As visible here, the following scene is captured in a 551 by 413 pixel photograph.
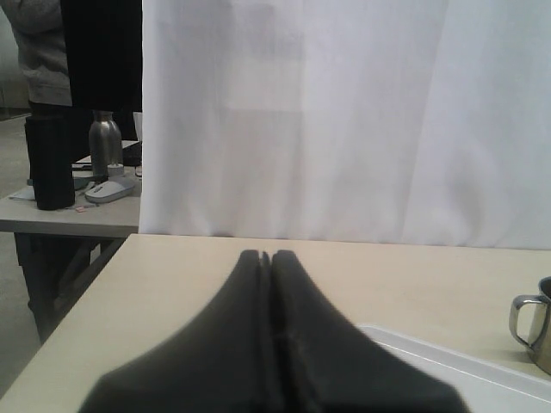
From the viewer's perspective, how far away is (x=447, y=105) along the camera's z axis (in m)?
0.625

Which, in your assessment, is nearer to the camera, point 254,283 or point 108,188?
point 254,283

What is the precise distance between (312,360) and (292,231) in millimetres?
644

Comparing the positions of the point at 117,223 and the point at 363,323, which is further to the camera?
the point at 117,223

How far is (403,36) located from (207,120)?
1.007 feet

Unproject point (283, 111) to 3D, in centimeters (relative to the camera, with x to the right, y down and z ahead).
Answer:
(1.4, -11.4, 63.8)

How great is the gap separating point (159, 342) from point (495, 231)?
1.782 ft

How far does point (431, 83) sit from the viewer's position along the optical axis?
61.6cm

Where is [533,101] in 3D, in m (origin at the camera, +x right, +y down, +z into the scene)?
(0.374, -0.123, 0.618)

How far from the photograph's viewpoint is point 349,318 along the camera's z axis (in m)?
0.510

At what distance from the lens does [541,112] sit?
62.2 cm

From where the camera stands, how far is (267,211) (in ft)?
2.282

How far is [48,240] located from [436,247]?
0.780 metres

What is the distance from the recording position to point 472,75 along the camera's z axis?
61.1cm

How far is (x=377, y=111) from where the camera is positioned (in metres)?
0.631

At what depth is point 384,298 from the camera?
1.813 feet

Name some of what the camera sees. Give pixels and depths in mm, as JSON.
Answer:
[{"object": "side table", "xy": [70, 215], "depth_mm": 836}]

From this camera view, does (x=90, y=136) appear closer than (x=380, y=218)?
No
